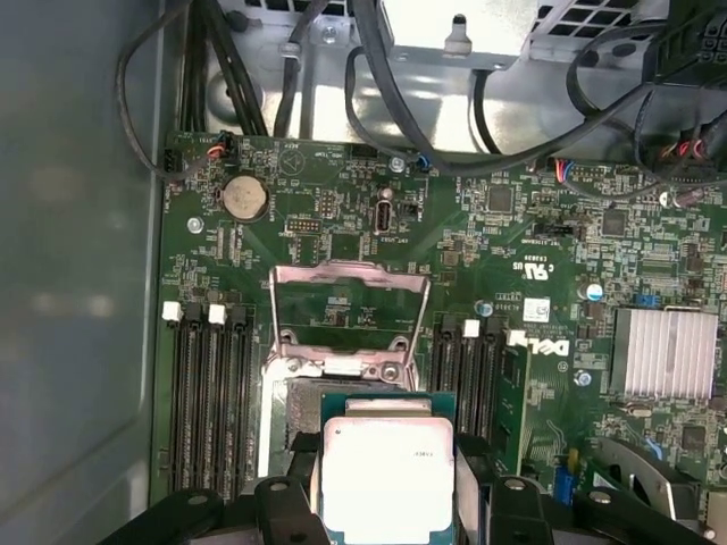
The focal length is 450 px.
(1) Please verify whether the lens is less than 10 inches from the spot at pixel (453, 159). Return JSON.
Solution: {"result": true}
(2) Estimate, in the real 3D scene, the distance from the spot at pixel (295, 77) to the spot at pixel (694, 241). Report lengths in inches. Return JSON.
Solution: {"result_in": 8.6}
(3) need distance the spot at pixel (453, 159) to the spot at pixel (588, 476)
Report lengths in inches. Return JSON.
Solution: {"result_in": 6.3}
